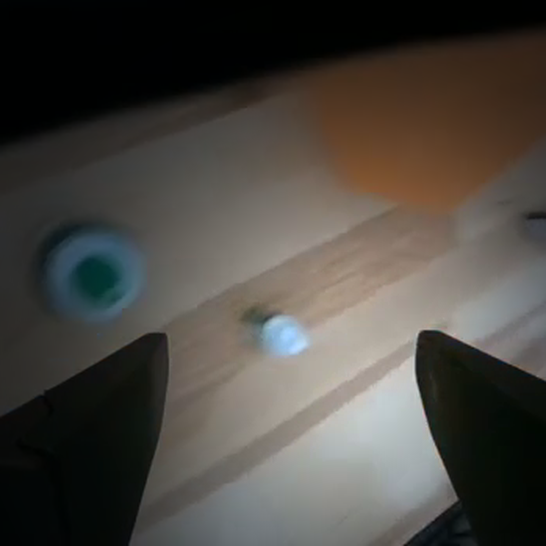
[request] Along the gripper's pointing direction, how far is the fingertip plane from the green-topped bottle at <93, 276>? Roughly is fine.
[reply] approx. 4 centimetres
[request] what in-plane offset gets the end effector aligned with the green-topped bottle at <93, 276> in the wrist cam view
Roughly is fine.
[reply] left by 6 centimetres, then up by 0 centimetres
